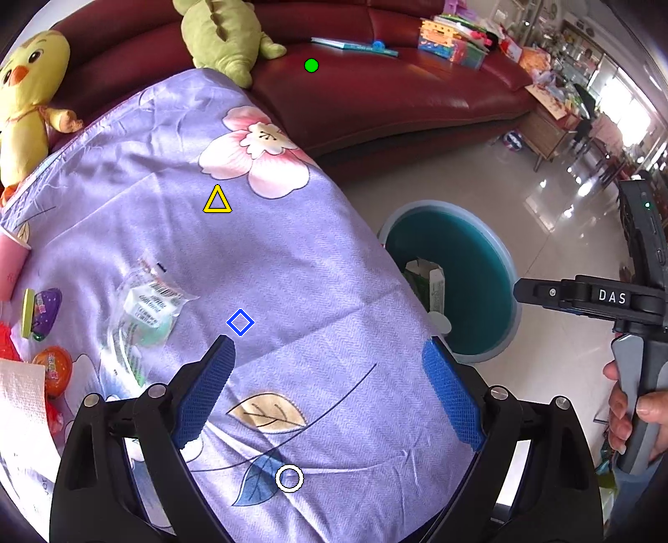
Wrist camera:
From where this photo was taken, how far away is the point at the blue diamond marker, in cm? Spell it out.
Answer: eighteen centimetres
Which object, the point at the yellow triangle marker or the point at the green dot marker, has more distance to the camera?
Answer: the point at the green dot marker
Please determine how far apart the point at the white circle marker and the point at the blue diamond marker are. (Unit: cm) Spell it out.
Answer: twelve centimetres
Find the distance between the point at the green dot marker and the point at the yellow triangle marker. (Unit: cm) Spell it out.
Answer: fifty-eight centimetres
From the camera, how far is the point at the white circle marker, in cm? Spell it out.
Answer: thirteen centimetres
